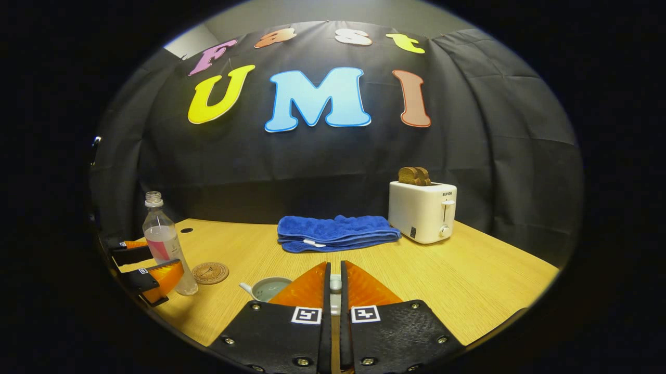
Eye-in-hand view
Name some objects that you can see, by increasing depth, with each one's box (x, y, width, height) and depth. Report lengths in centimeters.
1. round wooden coaster: [193, 262, 36, 23]; 22.4 cm
2. white toaster: [388, 181, 69, 63]; 35.6 cm
3. blue towel: [277, 215, 124, 37]; 42.6 cm
4. blue letter M: [265, 67, 106, 65]; 52.5 cm

